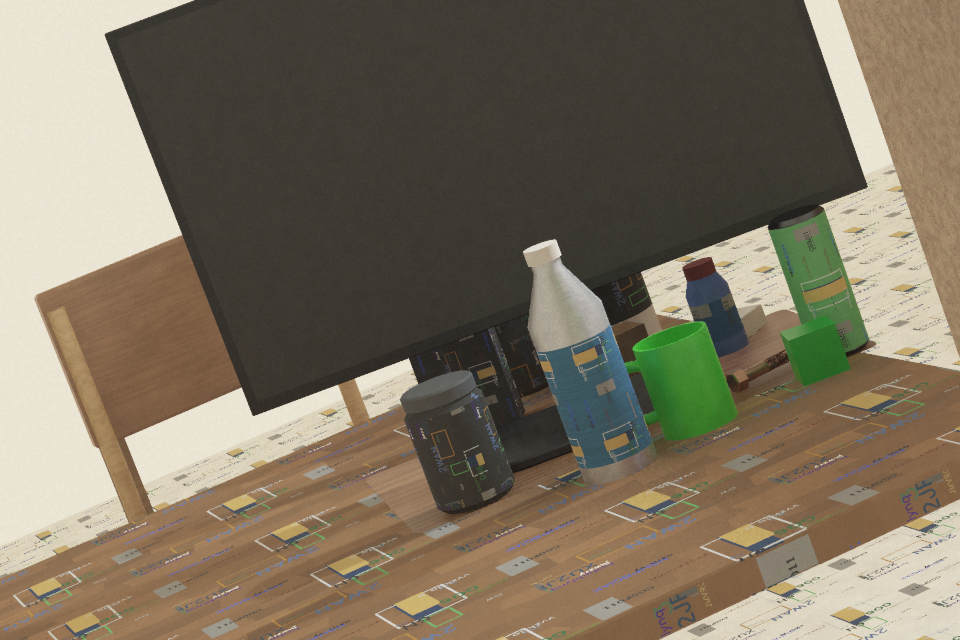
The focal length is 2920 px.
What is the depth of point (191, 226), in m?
2.649
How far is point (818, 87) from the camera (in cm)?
266.4
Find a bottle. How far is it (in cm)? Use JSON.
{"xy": [585, 372], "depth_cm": 245.6}
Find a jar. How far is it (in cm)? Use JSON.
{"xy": [457, 442], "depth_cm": 253.2}
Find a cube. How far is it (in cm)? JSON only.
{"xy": [815, 350], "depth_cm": 254.7}
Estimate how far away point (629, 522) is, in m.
2.331
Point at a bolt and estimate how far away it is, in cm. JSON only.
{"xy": [754, 371], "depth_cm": 262.2}
